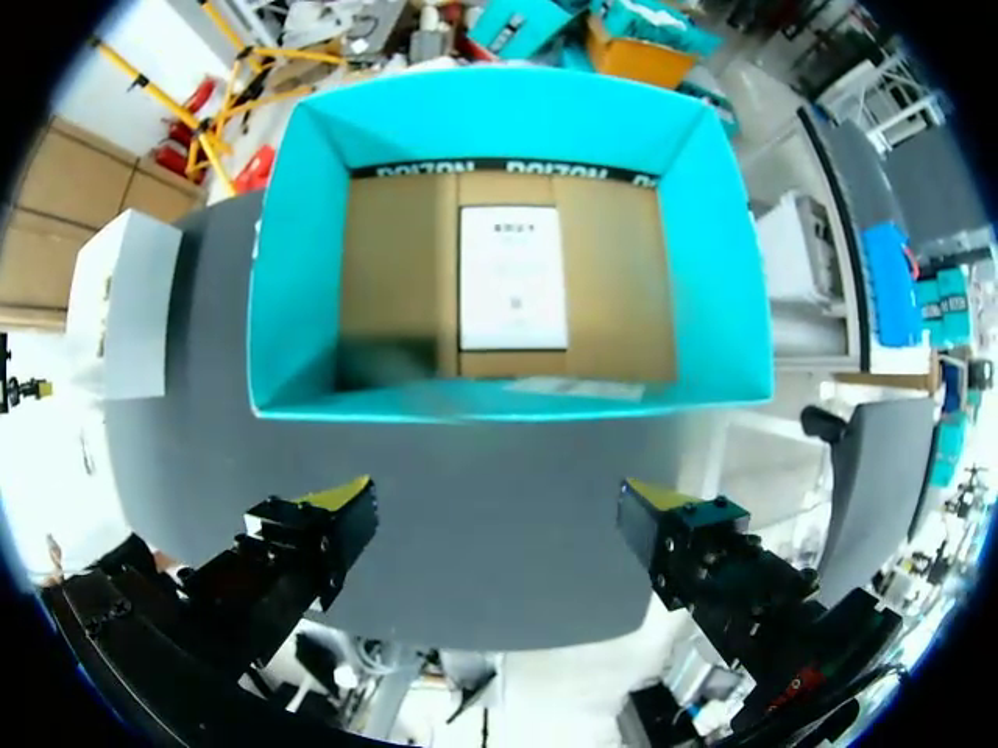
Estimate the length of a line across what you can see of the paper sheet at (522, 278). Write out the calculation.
Physical size ≈ 11.3 cm
Edge pixels: (459, 278), (563, 278)
Apparent size = 563 - 459 = 104 px
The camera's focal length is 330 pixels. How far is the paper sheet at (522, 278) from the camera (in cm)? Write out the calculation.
Depth = focal length * physical size / apparent size = 330 * 11.3 / 104 = 35.9 cm
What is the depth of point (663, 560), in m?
0.073
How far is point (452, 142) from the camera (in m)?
0.290
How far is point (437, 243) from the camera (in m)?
0.345
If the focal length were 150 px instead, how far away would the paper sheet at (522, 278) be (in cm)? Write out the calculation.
Depth = focal length * physical size / apparent size = 150 * 11.3 / 104 = 16.3 cm
